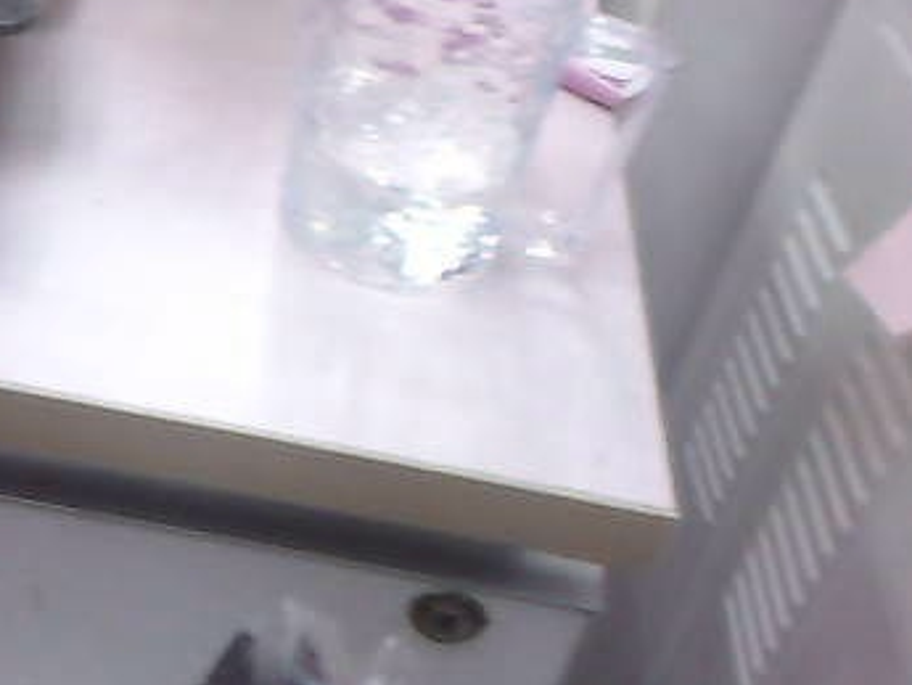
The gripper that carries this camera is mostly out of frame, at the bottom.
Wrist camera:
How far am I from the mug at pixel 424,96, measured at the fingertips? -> approx. 232 mm
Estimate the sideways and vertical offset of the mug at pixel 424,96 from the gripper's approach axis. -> 19 mm right / 53 mm down
